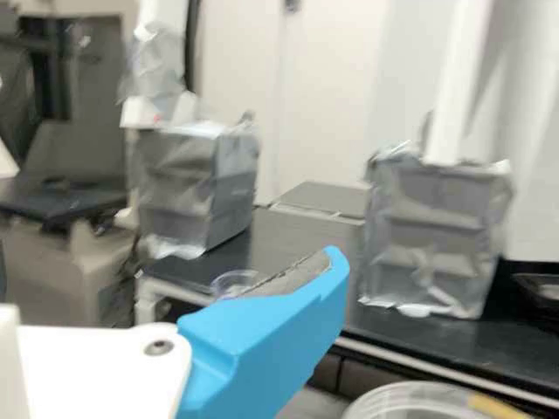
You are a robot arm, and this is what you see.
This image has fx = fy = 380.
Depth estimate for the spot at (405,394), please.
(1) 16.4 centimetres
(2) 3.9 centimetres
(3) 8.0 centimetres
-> (1)
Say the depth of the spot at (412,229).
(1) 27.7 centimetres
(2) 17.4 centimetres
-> (1)
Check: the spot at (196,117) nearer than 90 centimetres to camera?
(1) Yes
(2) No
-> (1)
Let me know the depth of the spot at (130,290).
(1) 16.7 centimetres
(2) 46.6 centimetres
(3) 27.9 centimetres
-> (2)
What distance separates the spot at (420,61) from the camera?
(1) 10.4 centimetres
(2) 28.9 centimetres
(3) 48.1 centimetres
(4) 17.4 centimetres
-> (3)
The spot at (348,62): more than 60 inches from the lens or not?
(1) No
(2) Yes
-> (1)
